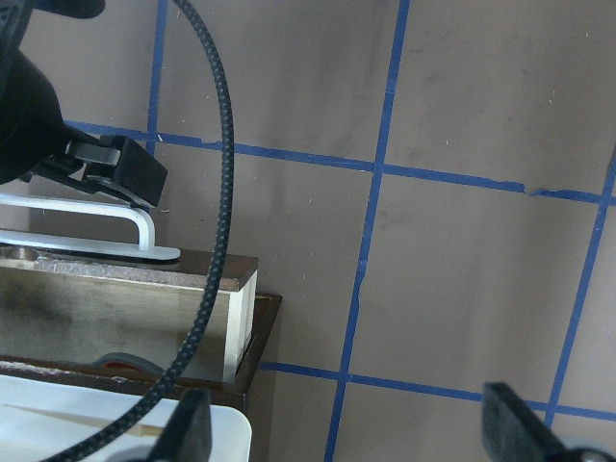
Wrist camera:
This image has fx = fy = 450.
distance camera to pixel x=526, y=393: 0.504 m.
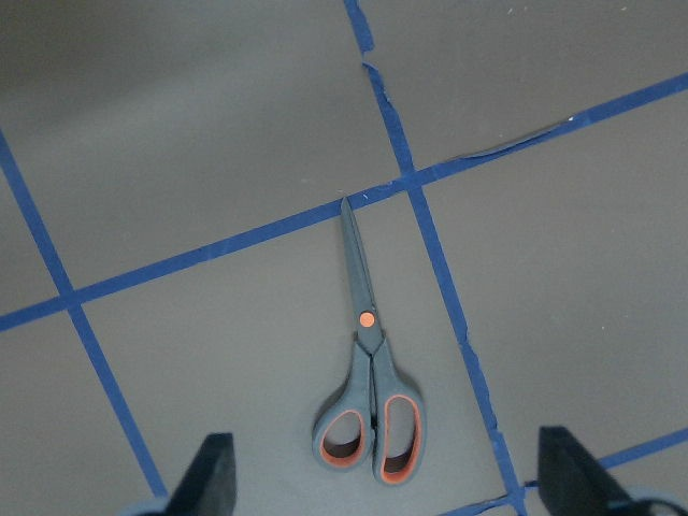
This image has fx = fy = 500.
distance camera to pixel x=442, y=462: 0.355 m.
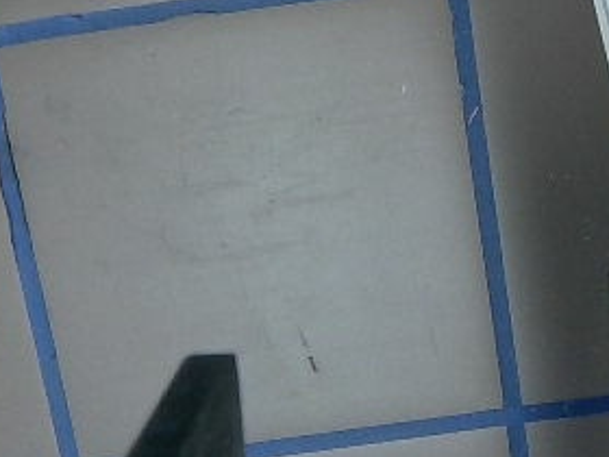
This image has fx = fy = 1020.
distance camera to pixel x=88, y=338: 0.569 m.
